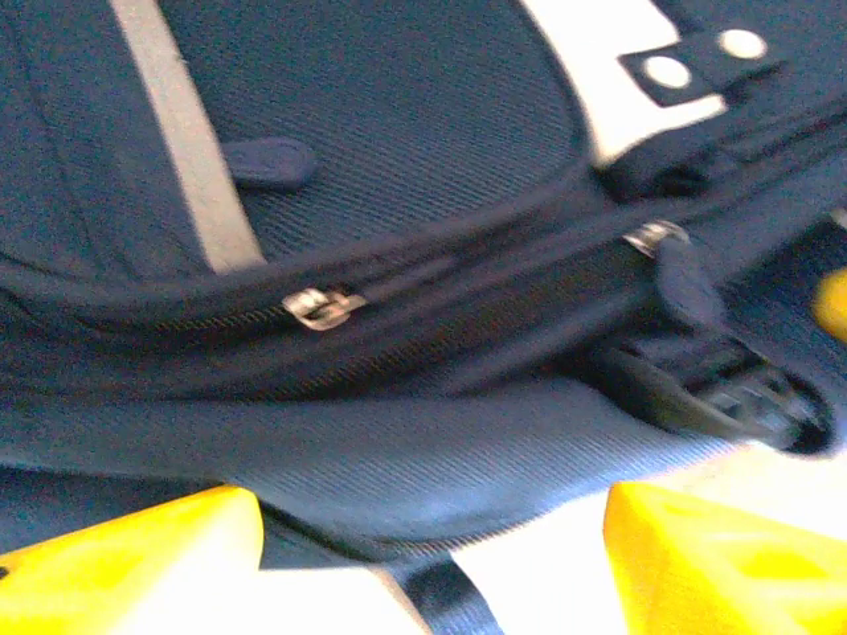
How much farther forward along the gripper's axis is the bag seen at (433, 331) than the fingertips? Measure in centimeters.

3 centimeters

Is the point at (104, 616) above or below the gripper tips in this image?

below

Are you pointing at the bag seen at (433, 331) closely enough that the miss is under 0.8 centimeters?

no

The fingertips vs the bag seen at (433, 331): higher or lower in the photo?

lower

